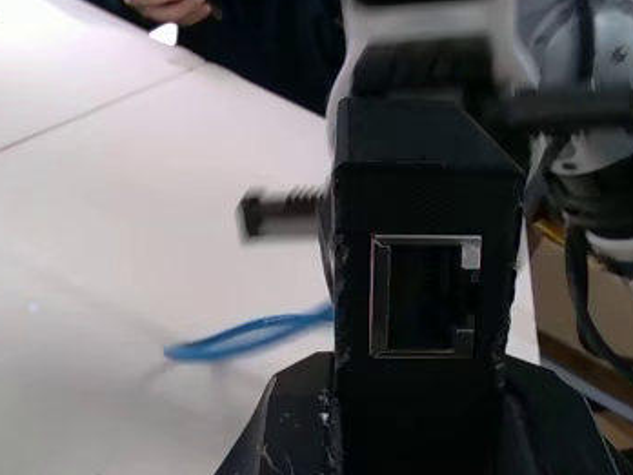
What's the spatial distance between the metal-framed port at (x=426, y=295) and the box at (x=422, y=461)?
=> 2.0 centimeters.
Give the depth of the metal-framed port at (x=426, y=295) relative to the camera.
=> 8.4 centimeters.
How much distance lies between point (x=33, y=368) and point (x=322, y=388), point to point?
=> 25.4 centimeters.
